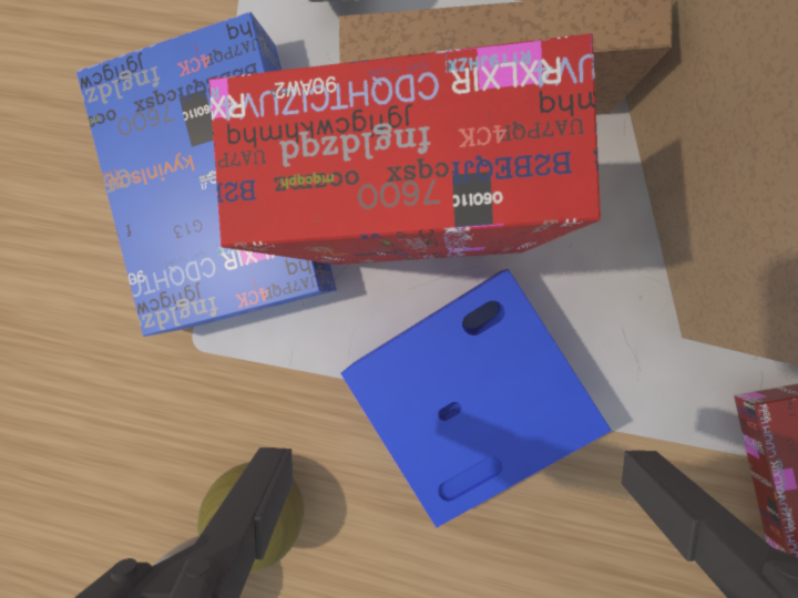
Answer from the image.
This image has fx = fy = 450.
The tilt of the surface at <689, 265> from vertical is 0 deg.
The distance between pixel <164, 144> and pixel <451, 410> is 8.3 inches.
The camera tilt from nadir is 7 deg.
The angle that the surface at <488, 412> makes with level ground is 0 deg.
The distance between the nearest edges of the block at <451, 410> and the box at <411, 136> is 0.4 inches.
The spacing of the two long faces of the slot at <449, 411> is 0.3 inches.
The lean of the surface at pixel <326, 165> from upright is 90 deg.
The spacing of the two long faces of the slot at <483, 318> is 0.5 inches.
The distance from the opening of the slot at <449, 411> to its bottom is 0.4 inches.
